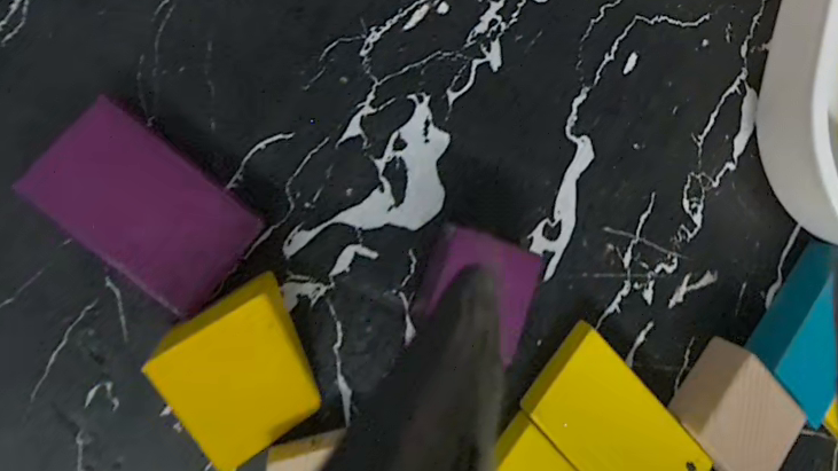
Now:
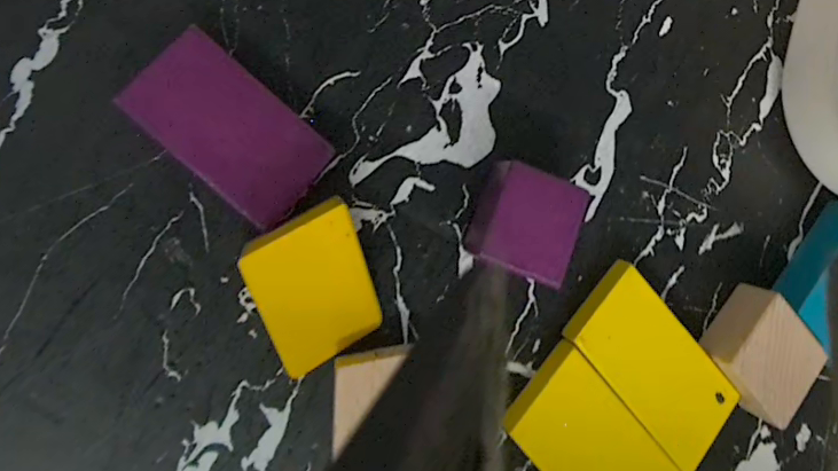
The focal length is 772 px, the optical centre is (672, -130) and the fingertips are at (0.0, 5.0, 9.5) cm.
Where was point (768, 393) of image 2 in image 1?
[745, 457]
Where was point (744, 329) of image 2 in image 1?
[717, 390]
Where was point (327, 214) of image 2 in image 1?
[257, 295]
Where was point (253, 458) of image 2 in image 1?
out of view
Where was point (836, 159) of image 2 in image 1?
[813, 202]
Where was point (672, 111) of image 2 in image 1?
[638, 155]
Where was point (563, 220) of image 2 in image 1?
[515, 285]
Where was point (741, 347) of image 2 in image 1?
[713, 410]
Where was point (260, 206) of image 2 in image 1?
[181, 290]
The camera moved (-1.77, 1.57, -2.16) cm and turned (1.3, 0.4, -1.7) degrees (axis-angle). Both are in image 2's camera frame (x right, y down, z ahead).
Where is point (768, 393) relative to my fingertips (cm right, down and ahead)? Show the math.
In image 1: (745, 457)
Lens distortion: small
Without the rotation = (745, 457) rotated by (-1.3, -0.4, 1.7) degrees = (723, 487)
Parallax in y = 487 − 393 = 94 px
Pixels from centre = 487 − (-130) = 617 px
Depth = (focal length × move down − pixels from centre × move ahead) ÷ parallax = (772 × 1.57 − 617 × (-2.16)) ÷ 94 = (1212.04 − (-1332.72)) ÷ 94 = 2544.76 ÷ 94 = 27.1 cm
Right of the camera ≈ 3.4 cm
Down from the camera ≈ 17.3 cm
From the fingertips = (right, down, depth) − fingertips = (3.4, 17.3, 27.1) − (0.0, 5.0, 9.5) = (3.4, 12.3, 17.6) cm
Between the fingers? no
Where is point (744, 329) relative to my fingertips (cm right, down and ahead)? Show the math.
In image 1: (717, 390)
Lens distortion: small
Without the rotation = (717, 390) rotated by (-1.3, -0.4, 1.7) degrees = (696, 417)
Parallax in y = 417 − 329 = 88 px
Pixels from centre = 417 − (-130) = 547 px
Depth = (focal length × move down − pixels from centre × move ahead) ÷ parallax = (772 × 1.57 − 547 × (-2.16)) ÷ 88 = (1212.04 − (-1181.52)) ÷ 88 = 2393.56 ÷ 88 = 27.2 cm
Right of the camera ≈ 2.5 cm
Down from the camera ≈ 15.2 cm
From the fingertips = (right, down, depth) − fingertips = (2.5, 15.2, 27.2) − (0.0, 5.0, 9.5) = (2.5, 10.2, 17.7) cm
Between the fingers? no
